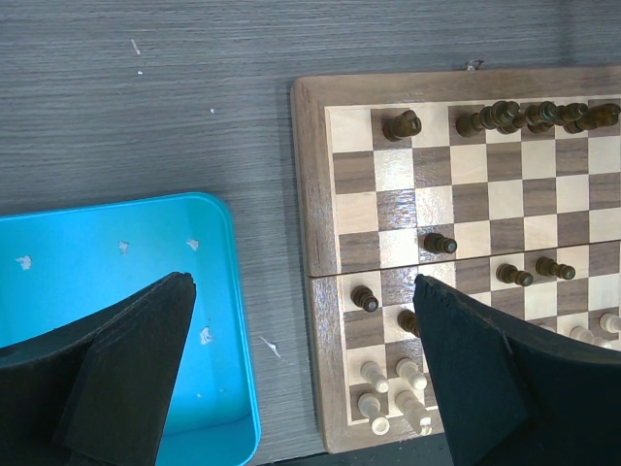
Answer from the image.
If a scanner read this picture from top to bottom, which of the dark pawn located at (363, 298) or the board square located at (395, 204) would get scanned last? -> the dark pawn
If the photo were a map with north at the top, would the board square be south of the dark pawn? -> no
